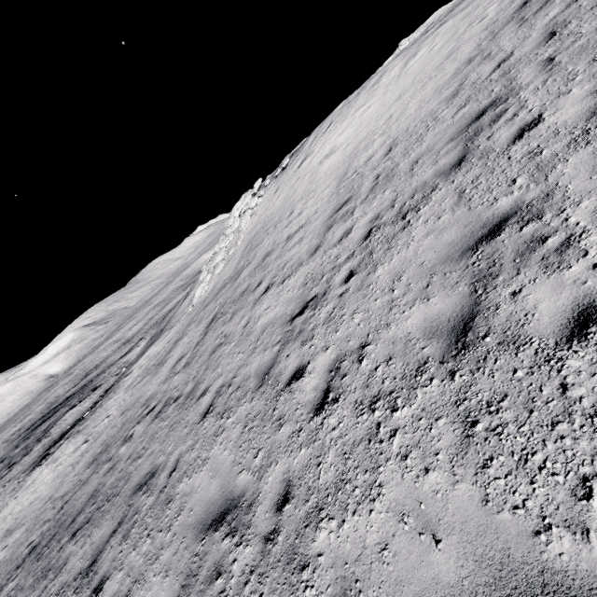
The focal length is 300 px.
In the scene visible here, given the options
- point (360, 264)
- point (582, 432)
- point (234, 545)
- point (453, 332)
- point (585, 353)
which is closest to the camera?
point (582, 432)

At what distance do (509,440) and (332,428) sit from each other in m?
2.12

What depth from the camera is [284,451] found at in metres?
4.52

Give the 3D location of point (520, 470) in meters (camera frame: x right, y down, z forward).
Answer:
(1.76, 1.36, 2.36)

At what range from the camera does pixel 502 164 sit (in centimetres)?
500

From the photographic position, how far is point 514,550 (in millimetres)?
2113

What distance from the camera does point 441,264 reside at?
4.54m

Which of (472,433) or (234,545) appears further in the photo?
(234,545)

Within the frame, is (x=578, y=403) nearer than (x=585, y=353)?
Yes

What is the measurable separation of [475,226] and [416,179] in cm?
299

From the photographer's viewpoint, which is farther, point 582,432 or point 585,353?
point 585,353

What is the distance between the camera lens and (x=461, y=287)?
3.98 meters

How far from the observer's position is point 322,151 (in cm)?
1485

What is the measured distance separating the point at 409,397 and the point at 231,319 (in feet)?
26.9

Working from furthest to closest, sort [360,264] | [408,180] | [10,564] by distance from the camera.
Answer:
[10,564]
[408,180]
[360,264]

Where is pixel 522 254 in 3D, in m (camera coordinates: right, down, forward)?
(2.72, -0.54, 3.62)

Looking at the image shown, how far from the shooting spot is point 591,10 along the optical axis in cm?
609

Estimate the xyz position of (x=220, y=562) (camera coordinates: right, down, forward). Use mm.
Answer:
(-1056, 3585, 4047)

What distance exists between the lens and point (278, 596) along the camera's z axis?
3.16 m

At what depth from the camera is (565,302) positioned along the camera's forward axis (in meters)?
2.91

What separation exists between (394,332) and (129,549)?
6.86 metres

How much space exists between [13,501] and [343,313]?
26.0 metres

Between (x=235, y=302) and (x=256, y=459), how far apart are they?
24.7ft
